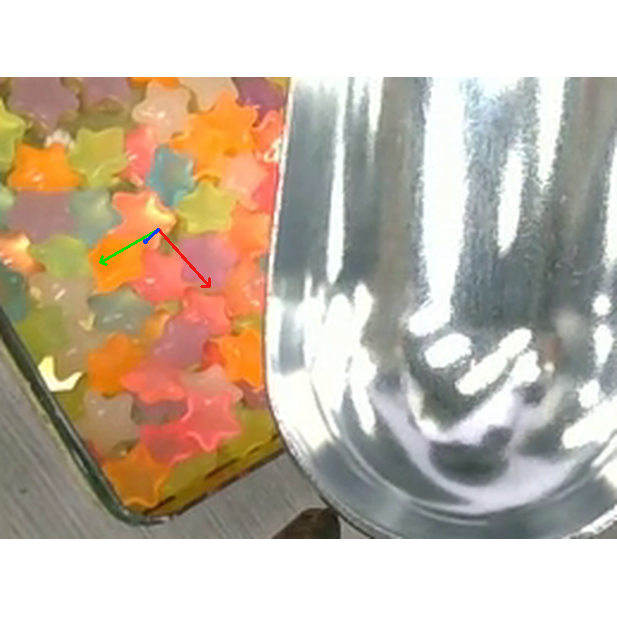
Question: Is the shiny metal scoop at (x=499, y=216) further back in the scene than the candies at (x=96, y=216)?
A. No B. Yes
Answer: A. No

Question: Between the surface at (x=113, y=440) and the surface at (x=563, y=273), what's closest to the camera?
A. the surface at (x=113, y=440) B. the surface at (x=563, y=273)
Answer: B. the surface at (x=563, y=273)

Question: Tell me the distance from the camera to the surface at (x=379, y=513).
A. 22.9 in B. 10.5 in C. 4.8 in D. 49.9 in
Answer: C. 4.8 in

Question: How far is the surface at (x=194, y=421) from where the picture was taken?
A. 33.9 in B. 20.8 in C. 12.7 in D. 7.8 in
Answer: C. 12.7 in

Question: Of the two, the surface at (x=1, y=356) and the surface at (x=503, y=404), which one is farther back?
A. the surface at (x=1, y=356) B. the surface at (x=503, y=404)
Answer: A. the surface at (x=1, y=356)

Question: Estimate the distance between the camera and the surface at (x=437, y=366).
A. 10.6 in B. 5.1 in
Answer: B. 5.1 in

